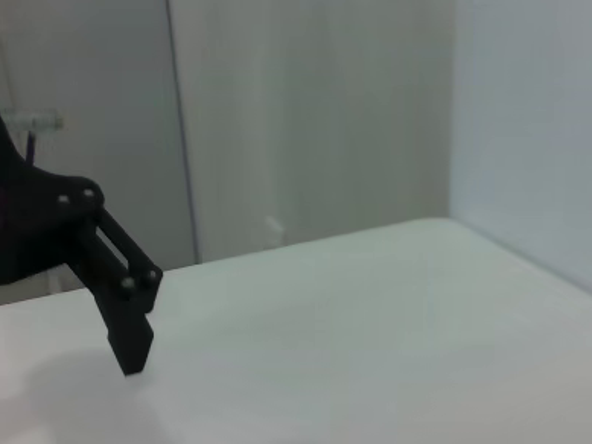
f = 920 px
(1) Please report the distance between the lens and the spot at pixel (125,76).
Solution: 6.2 ft
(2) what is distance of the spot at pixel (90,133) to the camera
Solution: 6.3 ft
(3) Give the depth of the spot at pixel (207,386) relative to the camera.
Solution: 2.0 ft
